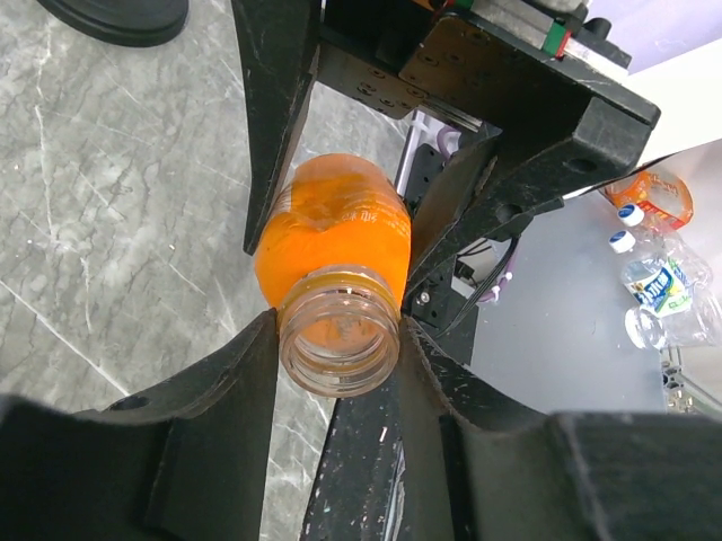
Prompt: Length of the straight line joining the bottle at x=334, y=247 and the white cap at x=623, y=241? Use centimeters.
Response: 61.6 centimetres.

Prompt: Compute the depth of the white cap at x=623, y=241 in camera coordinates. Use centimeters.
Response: 62.5 centimetres.

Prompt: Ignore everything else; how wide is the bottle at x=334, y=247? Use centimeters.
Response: 5.4 centimetres.

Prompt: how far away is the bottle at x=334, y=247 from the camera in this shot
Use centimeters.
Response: 14.6 centimetres.

